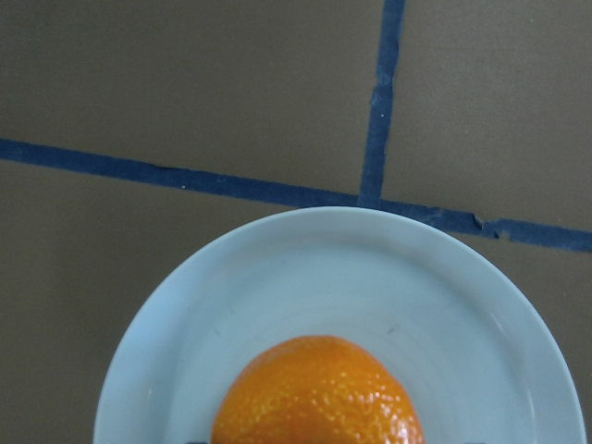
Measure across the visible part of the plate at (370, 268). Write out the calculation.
Real size ≈ 16.4 cm
Edge pixels: (129, 325), (545, 325)
Size in the image = 545 - 129 = 416 px
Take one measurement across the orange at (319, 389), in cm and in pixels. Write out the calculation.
Real size ≈ 6.8 cm
Edge pixels: (229, 389), (404, 389)
Size in the image = 404 - 229 = 175 px
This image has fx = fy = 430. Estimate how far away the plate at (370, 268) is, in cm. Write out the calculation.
Distance = focal length · real size / size in the image = 430 · 16.4 / 416 = 17.0 cm
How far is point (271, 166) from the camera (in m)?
0.196
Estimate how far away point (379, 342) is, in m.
0.183
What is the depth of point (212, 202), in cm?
19.5
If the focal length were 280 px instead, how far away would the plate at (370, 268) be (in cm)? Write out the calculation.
Distance = focal length · real size / size in the image = 280 · 16.4 / 416 = 11.0 cm
